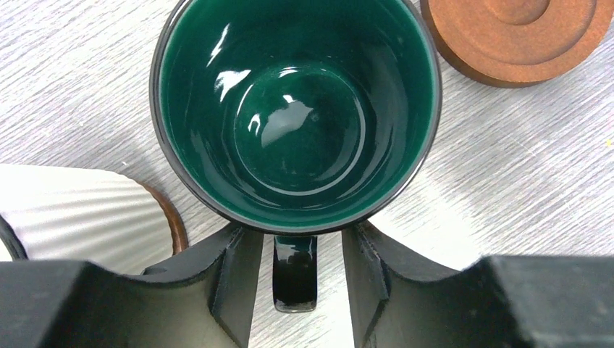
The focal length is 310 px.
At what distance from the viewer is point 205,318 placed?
2.59 inches

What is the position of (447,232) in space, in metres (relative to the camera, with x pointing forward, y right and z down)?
(0.186, 0.084, 0.033)

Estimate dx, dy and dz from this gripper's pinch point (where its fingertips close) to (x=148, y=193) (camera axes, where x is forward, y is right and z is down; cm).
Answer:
(1.8, -8.3, -0.9)

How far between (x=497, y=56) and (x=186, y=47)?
0.170 metres

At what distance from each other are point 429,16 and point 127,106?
18.5 cm

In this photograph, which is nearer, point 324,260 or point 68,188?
point 68,188

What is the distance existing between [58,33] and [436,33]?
0.735ft

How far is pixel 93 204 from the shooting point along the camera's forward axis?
0.389 ft

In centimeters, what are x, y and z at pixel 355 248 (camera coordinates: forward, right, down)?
(10.4, 1.6, 2.4)

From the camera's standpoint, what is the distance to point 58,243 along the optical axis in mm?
93

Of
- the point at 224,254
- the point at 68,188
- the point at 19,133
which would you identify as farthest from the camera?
the point at 19,133

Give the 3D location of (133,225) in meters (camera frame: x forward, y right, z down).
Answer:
(0.136, -0.076, 0.021)

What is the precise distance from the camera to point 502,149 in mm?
187

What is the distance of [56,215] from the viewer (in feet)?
0.322

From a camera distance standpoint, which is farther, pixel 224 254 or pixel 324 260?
pixel 324 260

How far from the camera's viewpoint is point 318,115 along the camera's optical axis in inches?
5.58

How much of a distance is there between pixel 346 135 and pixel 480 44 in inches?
4.21

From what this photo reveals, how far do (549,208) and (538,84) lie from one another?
2.97 inches

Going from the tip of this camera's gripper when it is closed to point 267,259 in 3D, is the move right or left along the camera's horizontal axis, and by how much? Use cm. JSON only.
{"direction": "left", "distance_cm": 2.1}

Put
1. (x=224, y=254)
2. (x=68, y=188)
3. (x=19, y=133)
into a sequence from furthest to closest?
(x=19, y=133)
(x=68, y=188)
(x=224, y=254)

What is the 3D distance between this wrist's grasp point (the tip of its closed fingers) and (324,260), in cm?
4.9

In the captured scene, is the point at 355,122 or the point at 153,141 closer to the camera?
the point at 355,122

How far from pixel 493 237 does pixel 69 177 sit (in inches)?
8.65

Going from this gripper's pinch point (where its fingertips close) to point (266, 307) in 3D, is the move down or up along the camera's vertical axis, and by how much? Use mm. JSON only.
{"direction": "down", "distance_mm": 60}

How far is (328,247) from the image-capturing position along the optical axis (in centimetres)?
18.5

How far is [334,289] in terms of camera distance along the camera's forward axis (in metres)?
0.184

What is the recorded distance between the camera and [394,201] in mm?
186
